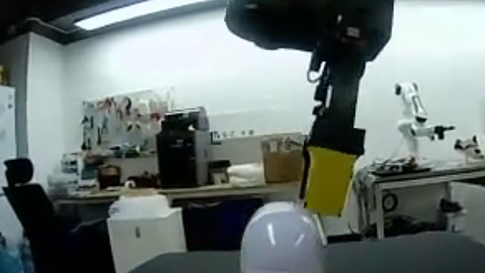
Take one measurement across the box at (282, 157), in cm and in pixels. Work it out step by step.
Physical size ≈ 31.4 cm
Edge pixels: (280, 139), (285, 182)
Size in pixels = √((285 - 280)² + (182 - 139)²) = 43 px
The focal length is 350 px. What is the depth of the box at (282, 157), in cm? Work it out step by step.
Distance = focal length · physical size / size in pixels = 350 · 31.4 / 43 = 255.6 cm
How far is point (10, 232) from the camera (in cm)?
247.9
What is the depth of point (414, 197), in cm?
303.6
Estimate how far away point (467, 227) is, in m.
2.689
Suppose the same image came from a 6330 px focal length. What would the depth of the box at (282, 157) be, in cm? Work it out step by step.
Distance = focal length · physical size / size in pixels = 6330 · 31.4 / 43 = 4622.4 cm
